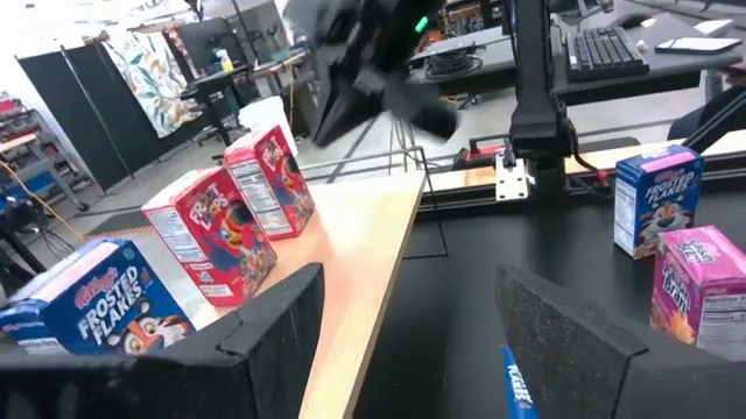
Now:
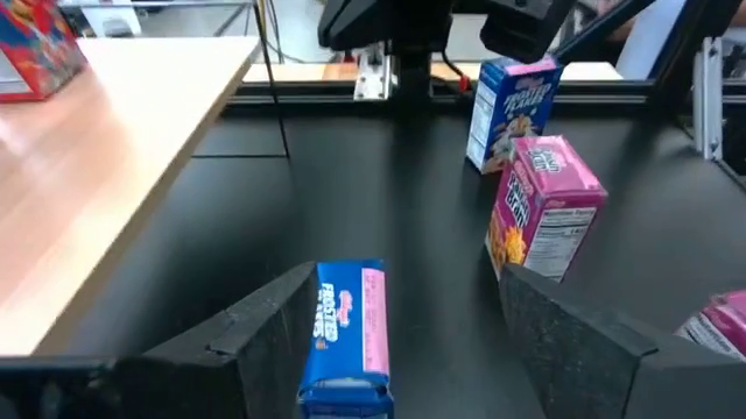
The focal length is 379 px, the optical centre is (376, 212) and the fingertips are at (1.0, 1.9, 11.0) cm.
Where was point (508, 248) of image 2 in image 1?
[676, 332]
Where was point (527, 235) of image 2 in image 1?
[692, 320]
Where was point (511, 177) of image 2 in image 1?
[664, 266]
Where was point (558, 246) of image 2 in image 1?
[733, 330]
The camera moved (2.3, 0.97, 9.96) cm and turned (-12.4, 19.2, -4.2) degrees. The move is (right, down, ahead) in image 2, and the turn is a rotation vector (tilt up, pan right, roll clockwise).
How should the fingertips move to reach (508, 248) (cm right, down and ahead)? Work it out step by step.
In image 1: (676, 332)
Lens distortion: small, but the parallax is too slight for a reliable depth
Estimated depth ~ 30.3 cm
Right of the camera = (x - centre x) * depth / focal length = (508 - 376) * 30.3 / 379 = 10.6 cm
Down from the camera = (y - centre y) * depth / focal length = (248 - 212) * 30.3 / 379 = 2.9 cm
From the fingertips = (right, down, depth) - fingertips = (10.6, 2.9, 30.3) - (1.0, 1.9, 11.0) = (9.6, 1.0, 19.3) cm
Between the fingers? no
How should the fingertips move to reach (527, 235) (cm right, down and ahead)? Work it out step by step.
In image 1: (692, 320)
Lens distortion: small, but the parallax is too slight for a reliable depth
Estimated depth ~ 26.8 cm
Right of the camera = (x - centre x) * depth / focal length = (527 - 376) * 26.8 / 379 = 10.7 cm
Down from the camera = (y - centre y) * depth / focal length = (235 - 212) * 26.8 / 379 = 1.6 cm
From the fingertips = (right, down, depth) - fingertips = (10.7, 1.6, 26.8) - (1.0, 1.9, 11.0) = (9.7, -0.3, 15.8) cm
Between the fingers? no
